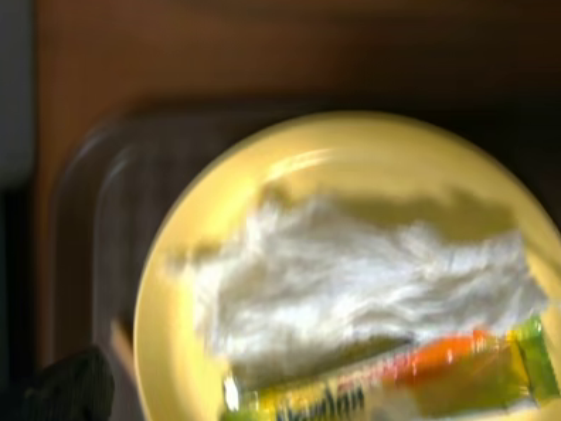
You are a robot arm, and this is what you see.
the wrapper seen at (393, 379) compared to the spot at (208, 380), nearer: wrapper seen at (393, 379)
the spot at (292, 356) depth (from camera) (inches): 7.3
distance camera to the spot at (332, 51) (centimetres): 21.6
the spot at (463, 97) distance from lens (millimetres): 198
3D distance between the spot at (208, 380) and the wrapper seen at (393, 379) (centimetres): 8.4
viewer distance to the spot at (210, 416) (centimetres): 21.0
